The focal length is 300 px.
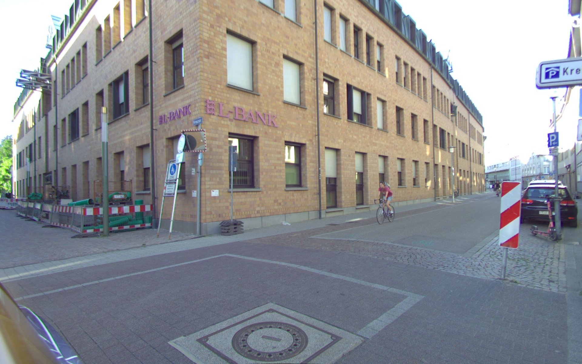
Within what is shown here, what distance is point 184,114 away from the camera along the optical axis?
10821 mm

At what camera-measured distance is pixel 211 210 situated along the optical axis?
406 inches

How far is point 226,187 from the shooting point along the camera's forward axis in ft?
35.4

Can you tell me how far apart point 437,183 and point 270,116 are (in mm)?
23482

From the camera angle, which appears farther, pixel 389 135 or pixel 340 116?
pixel 389 135

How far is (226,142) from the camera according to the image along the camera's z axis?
1083 cm

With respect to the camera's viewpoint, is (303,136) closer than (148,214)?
No

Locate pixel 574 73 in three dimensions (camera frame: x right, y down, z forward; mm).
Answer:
(3995, -1445, 4189)

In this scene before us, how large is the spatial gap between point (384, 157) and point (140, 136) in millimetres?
15217

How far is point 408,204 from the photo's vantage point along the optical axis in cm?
2307

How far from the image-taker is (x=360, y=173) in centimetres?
1899

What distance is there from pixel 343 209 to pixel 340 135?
3.93 metres

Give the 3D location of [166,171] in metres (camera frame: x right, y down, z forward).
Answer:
(-4.73, -0.36, 11.92)

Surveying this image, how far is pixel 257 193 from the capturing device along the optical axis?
1185 cm

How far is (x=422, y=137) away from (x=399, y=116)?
4.28 m

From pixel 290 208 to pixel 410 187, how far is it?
14.1m

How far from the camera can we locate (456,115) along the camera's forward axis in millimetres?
39114

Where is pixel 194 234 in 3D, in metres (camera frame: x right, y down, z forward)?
(-3.18, 1.78, 10.46)

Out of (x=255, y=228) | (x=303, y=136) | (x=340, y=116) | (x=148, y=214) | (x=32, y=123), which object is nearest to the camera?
(x=255, y=228)

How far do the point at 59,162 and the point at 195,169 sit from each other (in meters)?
21.4

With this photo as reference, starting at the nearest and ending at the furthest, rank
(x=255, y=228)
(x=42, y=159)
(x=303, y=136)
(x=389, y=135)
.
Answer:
(x=255, y=228) → (x=303, y=136) → (x=389, y=135) → (x=42, y=159)

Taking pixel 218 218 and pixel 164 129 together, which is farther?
pixel 164 129

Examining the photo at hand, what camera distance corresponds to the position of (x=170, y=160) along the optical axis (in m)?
12.1
